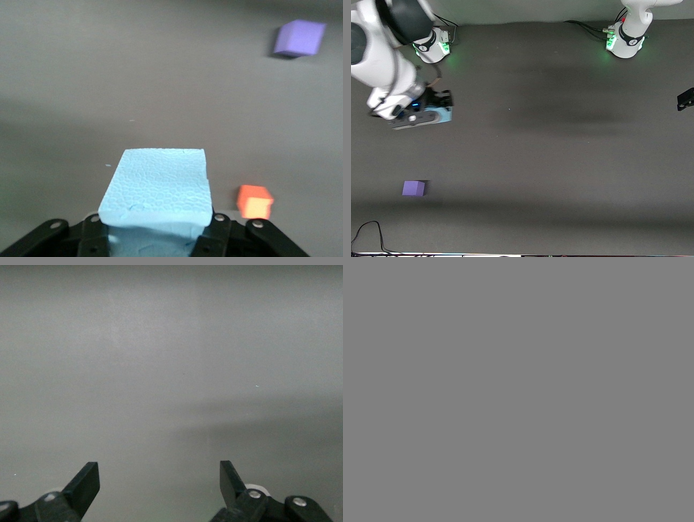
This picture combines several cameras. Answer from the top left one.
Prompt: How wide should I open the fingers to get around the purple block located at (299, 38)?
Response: In reality, the purple block located at (299, 38) is 92mm wide.

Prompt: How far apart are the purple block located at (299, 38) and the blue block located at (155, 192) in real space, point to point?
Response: Taking depth into account, the purple block located at (299, 38) and the blue block located at (155, 192) are 469mm apart.

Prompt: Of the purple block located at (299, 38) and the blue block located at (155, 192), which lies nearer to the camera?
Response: The nearer to the camera, of the purple block located at (299, 38) and the blue block located at (155, 192), is the blue block.

